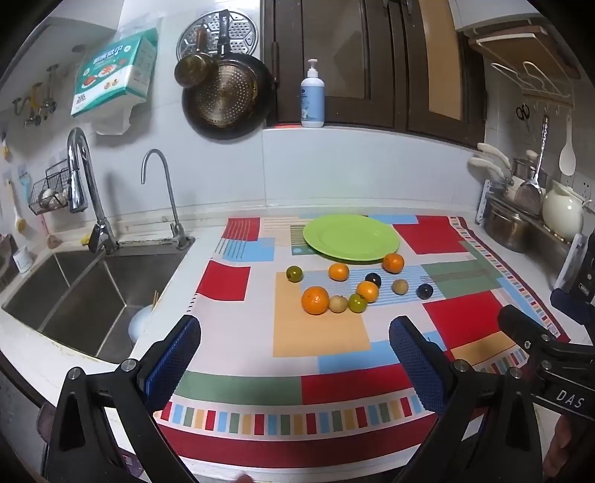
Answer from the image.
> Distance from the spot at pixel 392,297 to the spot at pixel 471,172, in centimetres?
It comes to 57.1 centimetres.
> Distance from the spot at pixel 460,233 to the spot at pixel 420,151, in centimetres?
It comes to 26.8 centimetres.
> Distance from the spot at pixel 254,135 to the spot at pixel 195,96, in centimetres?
It comes to 18.0 centimetres.
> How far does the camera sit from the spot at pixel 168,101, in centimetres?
The depth is 42.6 centimetres.
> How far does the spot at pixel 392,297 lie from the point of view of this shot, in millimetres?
Estimated at 349 millimetres.
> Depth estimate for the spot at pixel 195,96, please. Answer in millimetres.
400 millimetres, roughly.
